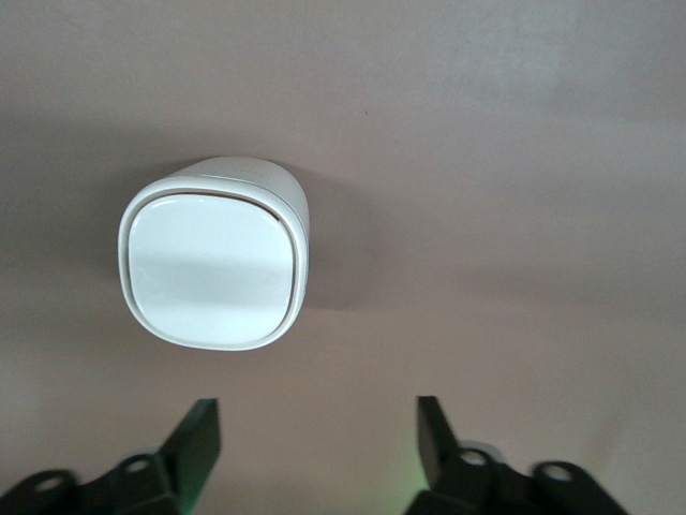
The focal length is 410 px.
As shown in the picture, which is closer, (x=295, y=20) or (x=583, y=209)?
(x=295, y=20)

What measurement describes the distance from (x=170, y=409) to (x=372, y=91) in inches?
17.04

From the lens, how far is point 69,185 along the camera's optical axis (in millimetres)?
395

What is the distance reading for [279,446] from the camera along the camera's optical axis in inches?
20.99

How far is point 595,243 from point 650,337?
0.506 feet

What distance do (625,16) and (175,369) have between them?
1.880ft

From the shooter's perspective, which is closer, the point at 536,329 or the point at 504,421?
the point at 536,329

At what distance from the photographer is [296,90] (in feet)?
1.21

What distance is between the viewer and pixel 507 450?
1.803 ft

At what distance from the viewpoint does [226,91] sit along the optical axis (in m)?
0.37

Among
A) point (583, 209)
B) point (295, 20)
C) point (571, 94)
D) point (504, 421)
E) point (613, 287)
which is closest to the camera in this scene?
point (295, 20)

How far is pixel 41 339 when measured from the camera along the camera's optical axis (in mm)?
459

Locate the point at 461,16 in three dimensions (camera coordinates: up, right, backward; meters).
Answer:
(0.208, 0.098, -0.352)

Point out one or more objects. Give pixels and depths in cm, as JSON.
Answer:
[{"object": "trash can", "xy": [214, 254], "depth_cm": 28.3}]

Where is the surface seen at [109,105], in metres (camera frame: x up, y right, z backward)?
(0.138, -0.215, -0.369)

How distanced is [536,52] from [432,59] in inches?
3.67

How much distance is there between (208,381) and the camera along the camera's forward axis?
0.49 metres

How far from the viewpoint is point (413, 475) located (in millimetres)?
562
